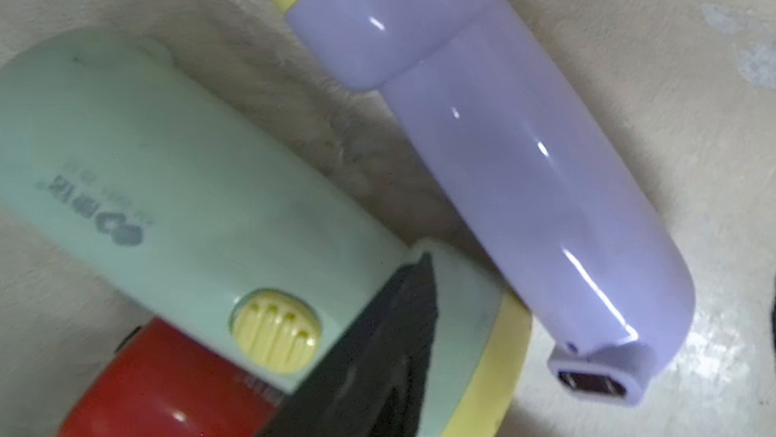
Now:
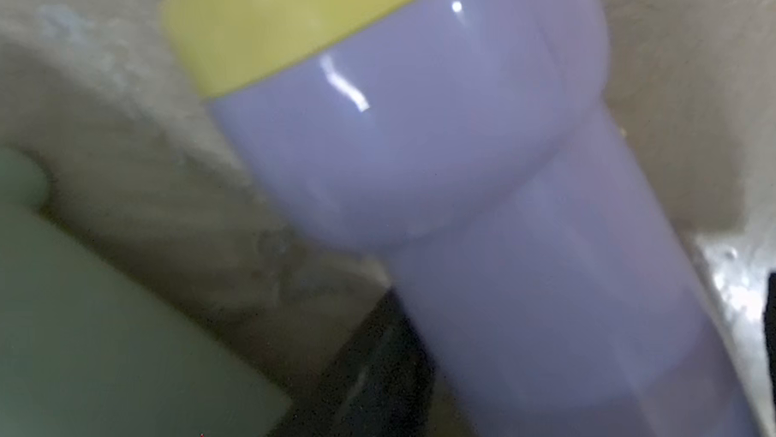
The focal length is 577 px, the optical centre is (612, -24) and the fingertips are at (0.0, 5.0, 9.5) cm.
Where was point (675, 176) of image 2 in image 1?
[607, 65]
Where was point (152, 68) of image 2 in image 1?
[265, 0]
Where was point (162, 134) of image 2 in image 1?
[271, 46]
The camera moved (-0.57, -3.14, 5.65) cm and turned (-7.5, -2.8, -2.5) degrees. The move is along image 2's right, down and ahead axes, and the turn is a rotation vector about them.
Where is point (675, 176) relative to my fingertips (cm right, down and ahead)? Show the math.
In image 1: (607, 65)
Lens distortion: small
Without the rotation = (607, 65) rotated by (7.5, 2.8, 2.5) degrees = (633, -11)
Parallax in y = -11 − 176 = -187 px
Pixels from centre = -11 − (-24) = 13 px
Depth = (focal length × move down − pixels from centre × move ahead) ÷ parallax = (577 × (-3.14) − 13 × 5.65) ÷ (-187) = (-1811.78 − 73.45) ÷ (-187) = -1885.23 ÷ (-187) = 10.1 cm
Right of the camera ≈ 1.1 cm
Down from the camera ≈ 3.3 cm
From the fingertips = (right, down, depth) − fingertips = (1.1, 3.3, 10.1) − (0.0, 5.0, 9.5) = (1.1, -1.7, 0.6) cm
Would closing now pinch that exact spot? maybe
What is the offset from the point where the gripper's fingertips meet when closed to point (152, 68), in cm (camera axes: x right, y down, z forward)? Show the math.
In image 1: (265, 0)
Lens distortion: small
Without the rotation = (265, 0) rotated by (7.5, 2.8, 2.5) degrees = (302, -90)
Parallax in y = -90 − 68 = -158 px
Pixels from centre = -90 − (-24) = -66 px
Depth = (focal length × move down − pixels from centre × move ahead) ÷ parallax = (577 × (-3.14) − (-66) × 5.65) ÷ (-158) = (-1811.78 − (-372.9)) ÷ (-158) = -1438.88 ÷ (-158) = 9.1 cm
Right of the camera = (x − centre x) × depth ÷ focal length = (152 − 612) × 9.1 ÷ 577 = -7.3 cm
Down from the camera = (y − centre y) × depth ÷ focal length = (68 − (-24)) × 9.1 ÷ 577 = 1.5 cm
From the fingertips = (right, down, depth) − fingertips = (-7.3, 1.5, 9.1) − (0.0, 5.0, 9.5) = (-7.3, -3.5, -0.4) cm
Would closing now pinch that exact spot? no
